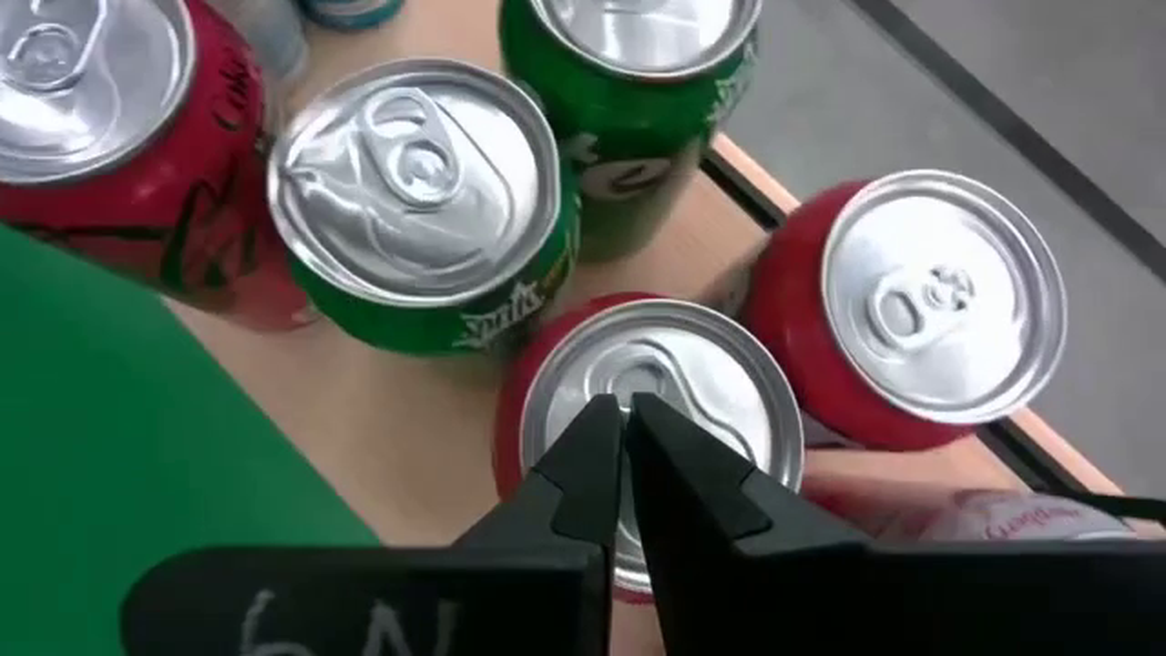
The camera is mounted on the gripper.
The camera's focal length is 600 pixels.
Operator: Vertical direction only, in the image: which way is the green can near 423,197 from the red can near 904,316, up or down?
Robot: Up.
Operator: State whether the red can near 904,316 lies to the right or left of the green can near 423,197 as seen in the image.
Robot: Right.
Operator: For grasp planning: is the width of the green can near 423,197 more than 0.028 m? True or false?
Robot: True.
